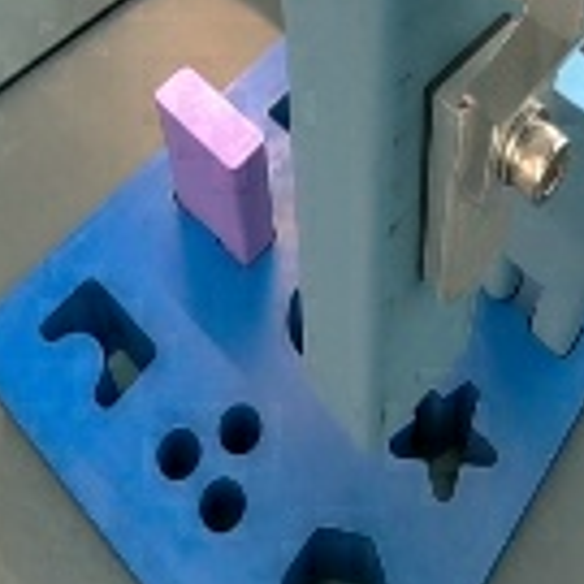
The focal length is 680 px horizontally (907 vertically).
As far as I can tell, the spot at pixel column 521, row 400 is 289 mm from the camera.
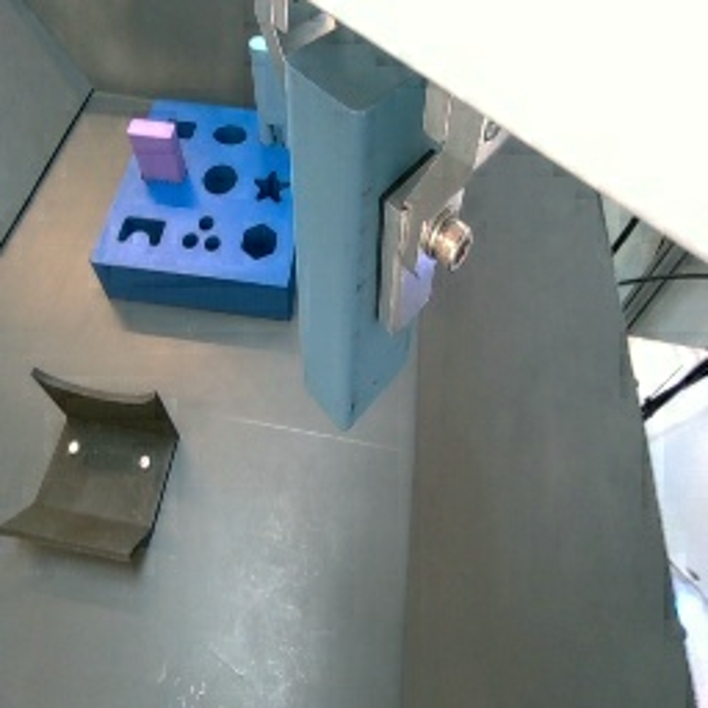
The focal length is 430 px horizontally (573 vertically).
As far as I can tell, the spot at pixel column 504, row 504 is 352 mm from the camera.
